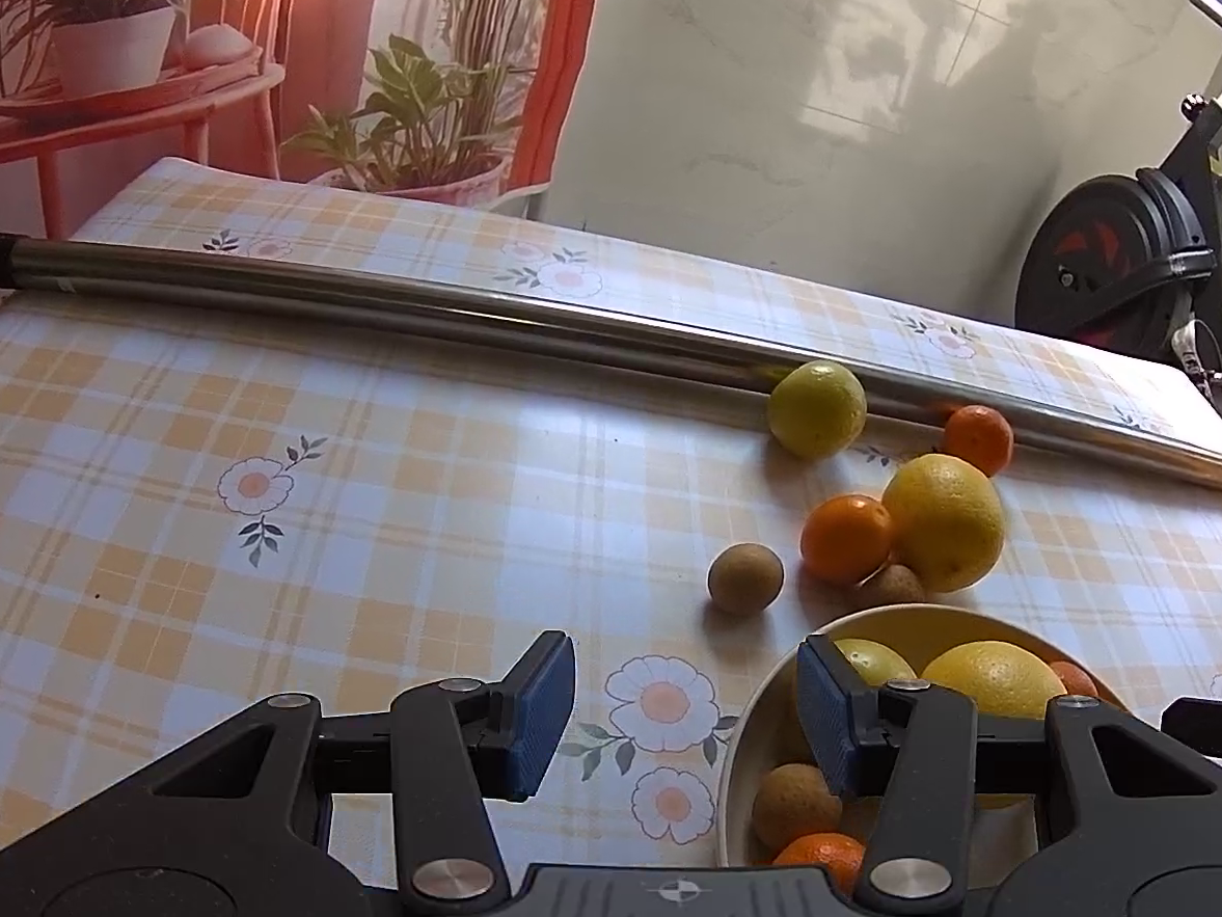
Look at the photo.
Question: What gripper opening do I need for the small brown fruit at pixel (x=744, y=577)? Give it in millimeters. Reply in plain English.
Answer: The physical width of the small brown fruit at pixel (x=744, y=577) comes out to 29 mm.

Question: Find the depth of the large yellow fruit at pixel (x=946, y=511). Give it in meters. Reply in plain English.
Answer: From where the picture was taken, the large yellow fruit at pixel (x=946, y=511) is about 0.308 m away.

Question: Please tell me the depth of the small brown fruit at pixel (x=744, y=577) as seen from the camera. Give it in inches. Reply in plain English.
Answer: From the viewpoint of this photo, the small brown fruit at pixel (x=744, y=577) is 11.4 in away.

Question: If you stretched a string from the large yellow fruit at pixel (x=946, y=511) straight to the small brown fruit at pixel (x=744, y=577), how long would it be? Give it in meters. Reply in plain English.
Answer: Measured point to point, the large yellow fruit at pixel (x=946, y=511) and the small brown fruit at pixel (x=744, y=577) are 0.091 m apart.

